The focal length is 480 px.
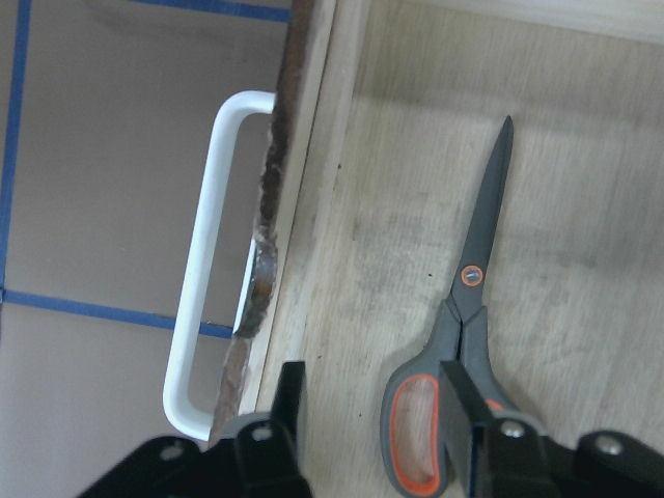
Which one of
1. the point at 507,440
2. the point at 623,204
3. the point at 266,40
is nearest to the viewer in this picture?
the point at 507,440

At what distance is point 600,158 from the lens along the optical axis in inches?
9.32

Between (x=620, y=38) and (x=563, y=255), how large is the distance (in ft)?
0.356

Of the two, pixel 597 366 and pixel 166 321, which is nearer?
pixel 597 366

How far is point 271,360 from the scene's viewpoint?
22.1cm

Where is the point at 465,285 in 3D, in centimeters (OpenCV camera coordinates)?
(6.5, 1.9, 24.1)

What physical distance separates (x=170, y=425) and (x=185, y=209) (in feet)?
0.559

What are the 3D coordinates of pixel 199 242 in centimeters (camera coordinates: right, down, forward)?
(-6.4, -0.3, 22.4)

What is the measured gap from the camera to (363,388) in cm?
25.4

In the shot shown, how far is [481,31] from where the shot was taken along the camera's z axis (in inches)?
9.47

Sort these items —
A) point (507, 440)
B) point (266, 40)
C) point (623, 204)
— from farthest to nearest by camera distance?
point (266, 40) > point (623, 204) > point (507, 440)

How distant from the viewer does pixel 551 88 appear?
0.779 ft

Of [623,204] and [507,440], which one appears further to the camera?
[623,204]

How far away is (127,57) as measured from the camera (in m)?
0.367

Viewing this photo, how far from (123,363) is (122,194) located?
5.19 inches

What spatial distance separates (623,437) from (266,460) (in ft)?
0.241

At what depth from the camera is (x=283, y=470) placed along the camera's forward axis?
0.294ft

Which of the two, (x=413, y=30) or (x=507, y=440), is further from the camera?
(x=413, y=30)

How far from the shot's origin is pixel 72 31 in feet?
1.205

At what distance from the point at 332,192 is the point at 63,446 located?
312 millimetres

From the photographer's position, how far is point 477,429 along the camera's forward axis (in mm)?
105

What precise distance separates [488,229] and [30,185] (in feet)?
1.123

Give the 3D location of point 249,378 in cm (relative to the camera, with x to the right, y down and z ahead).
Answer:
(-3.6, 5.4, 20.0)
